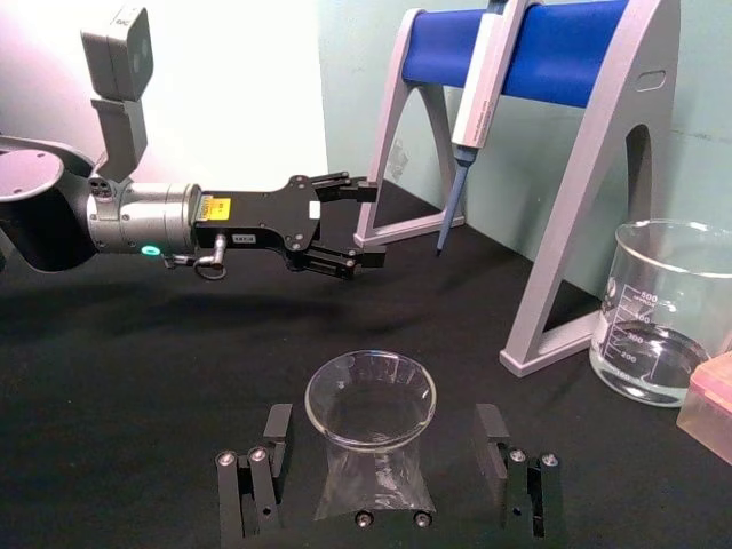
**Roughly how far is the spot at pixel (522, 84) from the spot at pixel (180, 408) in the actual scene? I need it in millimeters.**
372 mm

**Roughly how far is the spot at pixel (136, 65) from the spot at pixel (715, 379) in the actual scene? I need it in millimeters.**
403 mm

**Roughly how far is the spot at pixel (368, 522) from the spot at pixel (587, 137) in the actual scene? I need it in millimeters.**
291 mm

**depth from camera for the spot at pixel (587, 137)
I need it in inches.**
11.9 in

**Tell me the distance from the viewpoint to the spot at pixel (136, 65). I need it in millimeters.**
254 mm

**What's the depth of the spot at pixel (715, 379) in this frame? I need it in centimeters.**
28.7 cm

